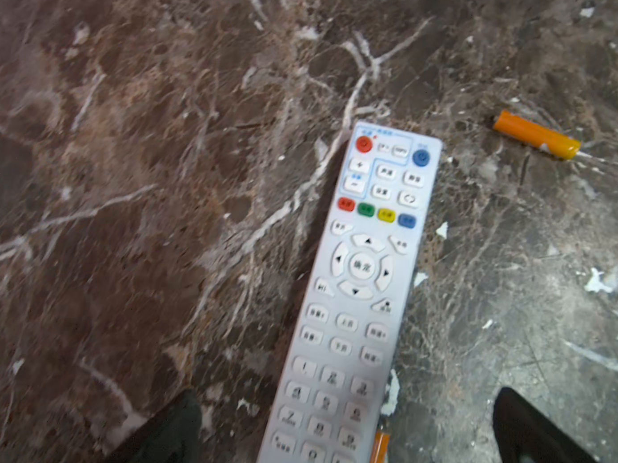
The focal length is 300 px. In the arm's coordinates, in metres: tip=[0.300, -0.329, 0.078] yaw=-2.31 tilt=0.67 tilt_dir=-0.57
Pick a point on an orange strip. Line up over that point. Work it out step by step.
Orange strip: pixel (381, 441)
Spot straight below the gripper: (355, 369)
Error right in the image ≈ 0.010 m
Error up in the image ≈ -0.034 m
Image right, in the arm's axes = (cos(yaw), sin(yaw)) = (cos(-2.31), sin(-2.31)) = (-0.674, -0.739)
Image up, in the arm's axes = (-sin(yaw), cos(yaw)) = (0.739, -0.674)
Move = error right × image right + error up × image up = 0.010 × (-0.674, -0.739) + (-0.034) × (0.739, -0.674) = (-0.032, 0.016) m
New position = tip + move = (0.300, -0.329) + (-0.032, 0.016) = (0.268, -0.313) m
Distance to move = √((-0.032)² + 0.016²) = 0.036 m
Already lined up (within 0.02 m)? 0.036 ≥ 0.02, so no
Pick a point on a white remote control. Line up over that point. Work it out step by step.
White remote control: pixel (324, 415)
Spot straight below the gripper: (355, 369)
Error right in the image ≈ -0.015 m
Error up in the image ≈ -0.019 m
Image right, in the arm's axes = (cos(yaw), sin(yaw)) = (cos(-2.31), sin(-2.31)) = (-0.674, -0.739)
Image up, in the arm's axes = (-sin(yaw), cos(yaw)) = (0.739, -0.674)
Move = error right × image right + error up × image up = -0.015 × (-0.674, -0.739) + (-0.019) × (0.739, -0.674) = (-0.004, 0.024) m
New position = tip + move = (0.300, -0.329) + (-0.004, 0.024) = (0.296, -0.305) m
Distance to move = √((-0.004)² + 0.024²) = 0.024 m
Already lined up (within 0.02 m)? 0.024 ≥ 0.02, so no
